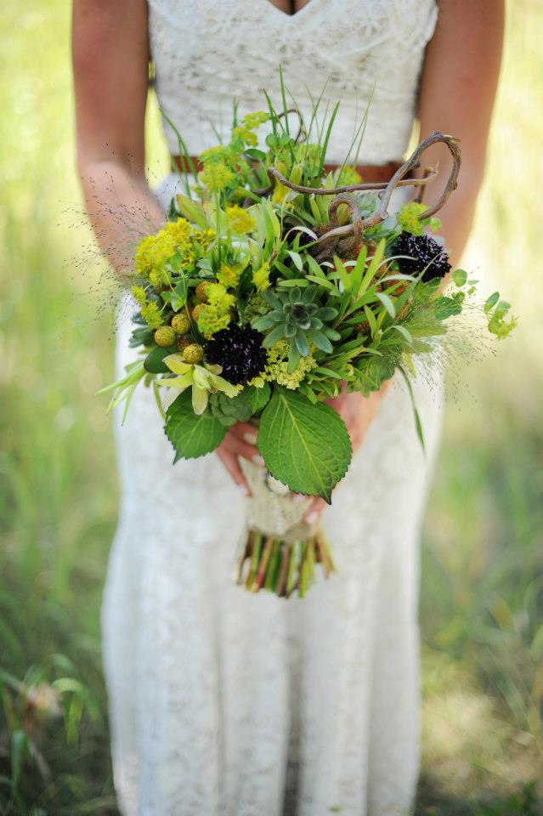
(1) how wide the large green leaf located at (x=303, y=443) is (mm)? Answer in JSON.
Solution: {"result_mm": 78}
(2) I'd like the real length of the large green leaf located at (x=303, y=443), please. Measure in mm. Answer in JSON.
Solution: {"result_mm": 110}
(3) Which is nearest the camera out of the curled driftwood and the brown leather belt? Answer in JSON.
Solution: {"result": "curled driftwood"}
